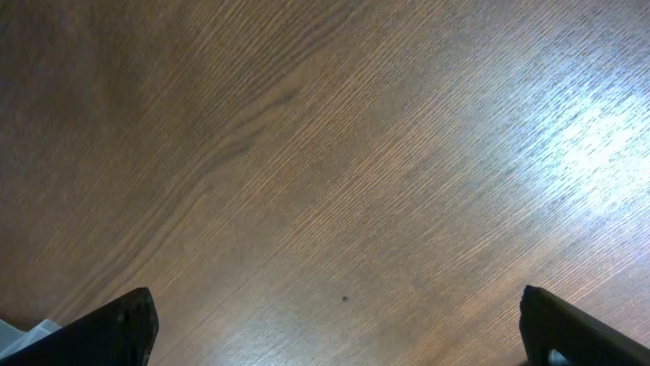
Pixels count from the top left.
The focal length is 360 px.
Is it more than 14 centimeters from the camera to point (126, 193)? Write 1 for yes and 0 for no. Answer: 1
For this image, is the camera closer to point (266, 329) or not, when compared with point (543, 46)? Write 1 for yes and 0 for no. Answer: 0
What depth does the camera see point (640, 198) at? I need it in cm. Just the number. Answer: 26.6
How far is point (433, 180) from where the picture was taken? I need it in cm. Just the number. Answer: 26.8
